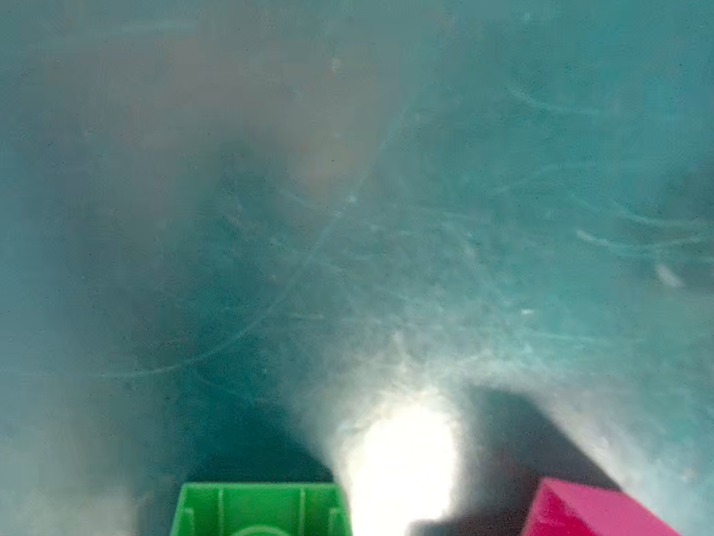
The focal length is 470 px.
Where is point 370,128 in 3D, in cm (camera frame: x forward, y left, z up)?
(8.3, -0.1, 2.2)

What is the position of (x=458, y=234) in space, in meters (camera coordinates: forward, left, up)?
(0.090, -0.017, 0.005)

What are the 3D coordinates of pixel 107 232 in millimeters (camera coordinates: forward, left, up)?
(76, 44, 6)

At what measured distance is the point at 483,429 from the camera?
3.91 inches

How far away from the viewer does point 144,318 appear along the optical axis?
8.0 cm

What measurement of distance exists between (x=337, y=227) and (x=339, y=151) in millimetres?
12

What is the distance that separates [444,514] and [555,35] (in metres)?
0.086

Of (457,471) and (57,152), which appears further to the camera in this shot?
(457,471)

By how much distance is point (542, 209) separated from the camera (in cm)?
9.3

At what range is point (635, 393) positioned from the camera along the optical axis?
4.13 inches

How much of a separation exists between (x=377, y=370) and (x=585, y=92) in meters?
0.058

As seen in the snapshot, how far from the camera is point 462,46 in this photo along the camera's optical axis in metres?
0.084

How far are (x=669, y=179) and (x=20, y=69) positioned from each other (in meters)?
0.114

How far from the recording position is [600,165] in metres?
0.094

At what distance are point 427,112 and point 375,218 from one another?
0.019 m

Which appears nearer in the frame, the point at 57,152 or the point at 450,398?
the point at 57,152

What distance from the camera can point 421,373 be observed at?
0.094m

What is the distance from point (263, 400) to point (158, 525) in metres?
0.033

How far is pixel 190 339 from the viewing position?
0.082 m

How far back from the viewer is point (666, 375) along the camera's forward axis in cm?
10.5
